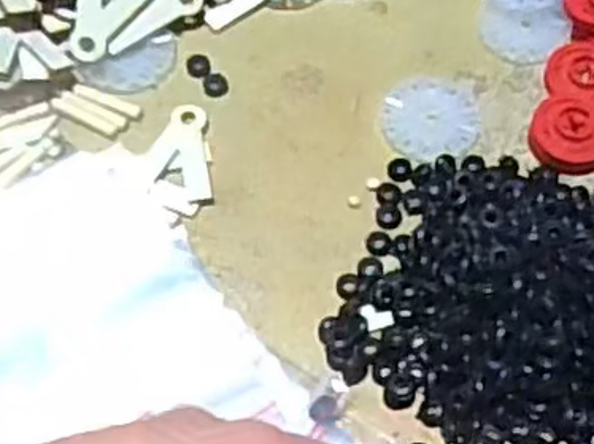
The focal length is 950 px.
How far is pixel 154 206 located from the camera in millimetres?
363

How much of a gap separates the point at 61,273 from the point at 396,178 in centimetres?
13.0

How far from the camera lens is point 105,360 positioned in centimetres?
33.3

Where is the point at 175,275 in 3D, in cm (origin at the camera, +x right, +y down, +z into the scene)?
(-4.3, 1.9, 34.8)

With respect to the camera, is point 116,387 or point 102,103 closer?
point 116,387

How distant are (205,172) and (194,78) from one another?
4.7 cm

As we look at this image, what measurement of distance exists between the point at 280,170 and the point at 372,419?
107 mm

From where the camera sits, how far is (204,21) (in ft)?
1.357

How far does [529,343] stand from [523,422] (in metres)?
0.029

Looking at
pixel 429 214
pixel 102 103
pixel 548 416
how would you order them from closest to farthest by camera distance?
pixel 548 416
pixel 429 214
pixel 102 103

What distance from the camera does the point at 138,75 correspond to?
399 mm

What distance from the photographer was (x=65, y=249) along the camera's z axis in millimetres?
354

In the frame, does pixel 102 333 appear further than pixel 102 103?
No

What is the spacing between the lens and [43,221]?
0.360 metres

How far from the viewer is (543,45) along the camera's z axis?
0.402 metres

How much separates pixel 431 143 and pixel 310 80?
0.059 metres

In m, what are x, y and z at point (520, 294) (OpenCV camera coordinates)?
(0.075, 0.024, 0.317)

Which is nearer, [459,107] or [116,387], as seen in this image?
[116,387]

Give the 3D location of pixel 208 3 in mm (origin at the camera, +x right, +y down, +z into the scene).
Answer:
(-37, -92, 416)

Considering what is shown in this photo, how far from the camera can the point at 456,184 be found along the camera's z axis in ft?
1.185

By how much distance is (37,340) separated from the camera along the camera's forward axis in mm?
338

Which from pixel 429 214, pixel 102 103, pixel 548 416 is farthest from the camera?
pixel 102 103

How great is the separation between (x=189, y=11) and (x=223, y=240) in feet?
0.351
